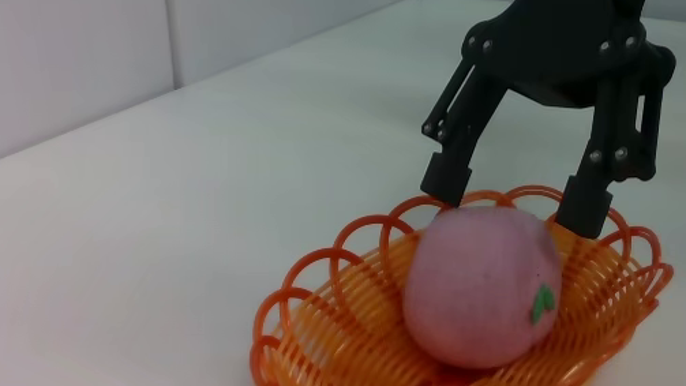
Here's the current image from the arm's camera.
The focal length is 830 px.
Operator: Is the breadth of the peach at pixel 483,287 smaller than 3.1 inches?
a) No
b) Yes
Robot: b) Yes
